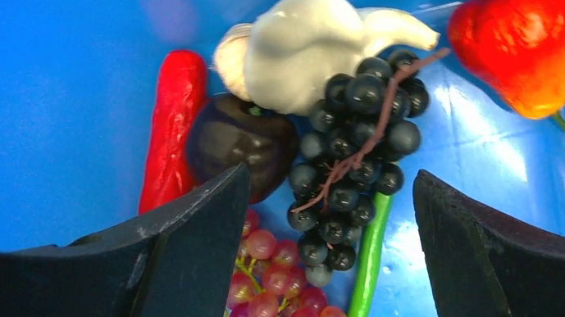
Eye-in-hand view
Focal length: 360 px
Query: What's the distance between the gripper's fingertips and the red chili at [173, 126]?
Result: About 11.2 cm
Query: Still short of the red fruit at [521, 36] after the jaws advance 8 cm straight ahead?
Result: No
Query: For alignment with the red fruit at [521, 36], what lateral step should the arm take?
Result: 8.4 cm right
